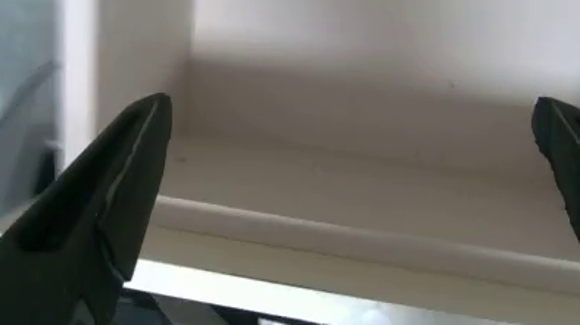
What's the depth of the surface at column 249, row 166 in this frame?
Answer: 344 millimeters
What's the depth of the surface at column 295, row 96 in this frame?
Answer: 394 millimeters
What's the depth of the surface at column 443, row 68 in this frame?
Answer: 368 millimeters
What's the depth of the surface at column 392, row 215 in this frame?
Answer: 295 millimeters
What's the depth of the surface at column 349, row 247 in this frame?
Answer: 274 millimeters
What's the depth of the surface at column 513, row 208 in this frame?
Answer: 323 millimeters
